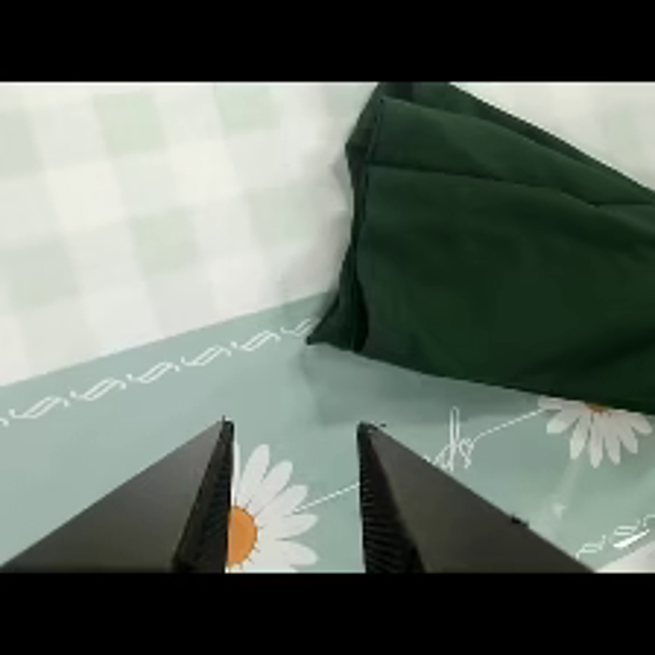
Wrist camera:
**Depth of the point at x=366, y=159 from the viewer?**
~488 mm

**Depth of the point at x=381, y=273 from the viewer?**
~486 mm

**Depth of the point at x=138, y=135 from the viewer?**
~437 mm

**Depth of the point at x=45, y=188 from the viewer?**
~416 mm

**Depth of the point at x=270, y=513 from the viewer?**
~453 mm

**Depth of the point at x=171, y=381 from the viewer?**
~436 mm

